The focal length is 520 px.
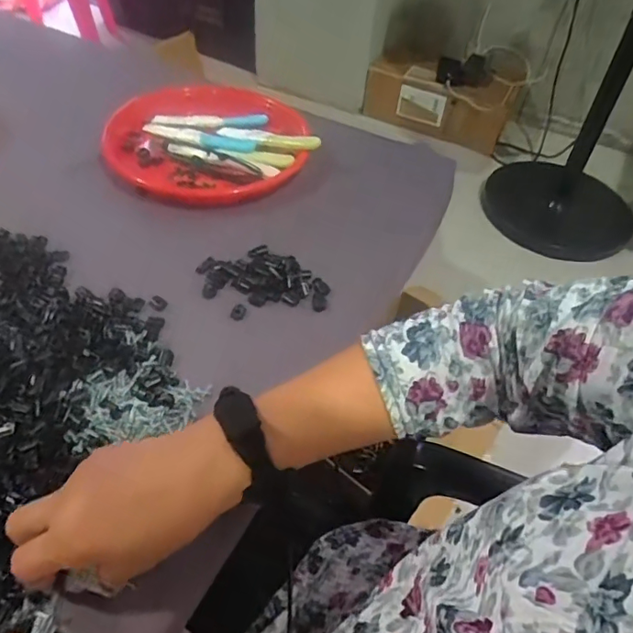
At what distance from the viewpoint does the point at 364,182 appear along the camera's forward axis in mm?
711

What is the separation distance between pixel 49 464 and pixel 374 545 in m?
0.28

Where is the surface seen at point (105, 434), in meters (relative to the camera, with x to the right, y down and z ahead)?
(-0.161, 0.090, 0.399)

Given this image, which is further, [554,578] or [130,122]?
[130,122]

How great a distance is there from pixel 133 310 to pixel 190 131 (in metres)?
0.32

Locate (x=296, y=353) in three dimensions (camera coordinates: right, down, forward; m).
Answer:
(-0.019, 0.036, 0.516)

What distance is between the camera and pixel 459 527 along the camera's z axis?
309mm

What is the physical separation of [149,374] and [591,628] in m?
0.35

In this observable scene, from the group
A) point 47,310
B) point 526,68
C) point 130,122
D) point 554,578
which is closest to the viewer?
point 554,578

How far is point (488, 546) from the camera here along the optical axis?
10.42 inches

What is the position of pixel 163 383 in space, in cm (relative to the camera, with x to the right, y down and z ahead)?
(-12.8, 5.6, 43.9)

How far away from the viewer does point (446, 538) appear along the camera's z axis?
31.4 centimetres

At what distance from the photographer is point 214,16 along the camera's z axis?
2.07m

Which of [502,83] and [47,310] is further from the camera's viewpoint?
[502,83]

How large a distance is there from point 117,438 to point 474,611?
0.905 ft

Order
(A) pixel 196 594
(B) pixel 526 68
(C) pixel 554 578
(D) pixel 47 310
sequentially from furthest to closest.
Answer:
1. (B) pixel 526 68
2. (D) pixel 47 310
3. (A) pixel 196 594
4. (C) pixel 554 578

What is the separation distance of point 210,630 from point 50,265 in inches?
15.06

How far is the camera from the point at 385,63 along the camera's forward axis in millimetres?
1936

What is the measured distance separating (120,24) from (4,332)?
7.727 ft

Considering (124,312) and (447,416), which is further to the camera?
(124,312)

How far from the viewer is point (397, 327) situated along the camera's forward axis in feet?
1.16

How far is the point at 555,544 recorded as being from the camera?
9.03 inches

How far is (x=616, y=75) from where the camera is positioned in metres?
1.37
